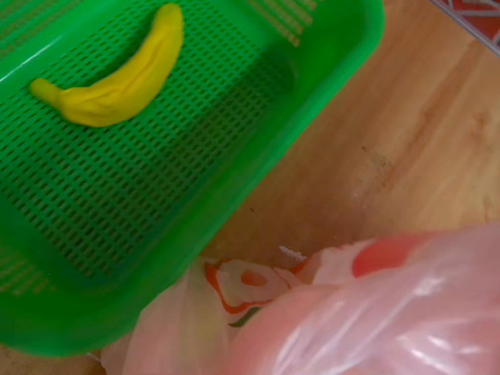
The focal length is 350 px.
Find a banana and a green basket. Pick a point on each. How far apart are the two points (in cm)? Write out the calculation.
Banana: pixel (104, 104), depth ≈ 29.1 cm
Green basket: pixel (50, 219), depth ≈ 28.6 cm
Difference across the image ≈ 10.1 cm
Depth difference = 29.1 - 28.6 = 0.5 cm
Straight-line distance = sqrt(difference across the image^2 + depth difference^2) = sqrt(10.1^2 + 0.5^2) = 10.1 cm
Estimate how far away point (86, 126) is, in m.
0.303
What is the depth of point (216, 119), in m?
0.337
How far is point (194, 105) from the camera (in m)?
0.336
